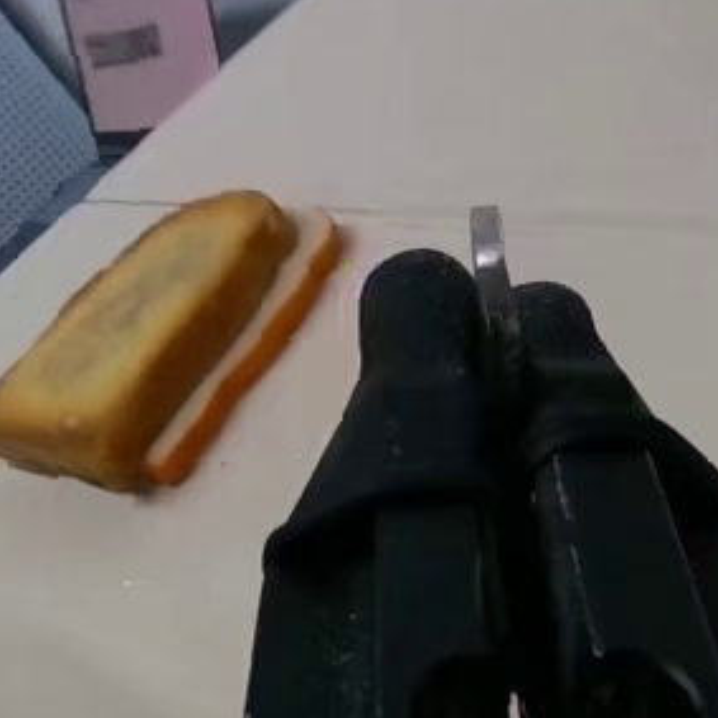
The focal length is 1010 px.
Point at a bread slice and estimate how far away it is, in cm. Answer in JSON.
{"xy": [82, 409], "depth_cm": 36.5}
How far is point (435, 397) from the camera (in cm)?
7.5
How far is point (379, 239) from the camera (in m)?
0.414
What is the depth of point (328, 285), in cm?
40.8
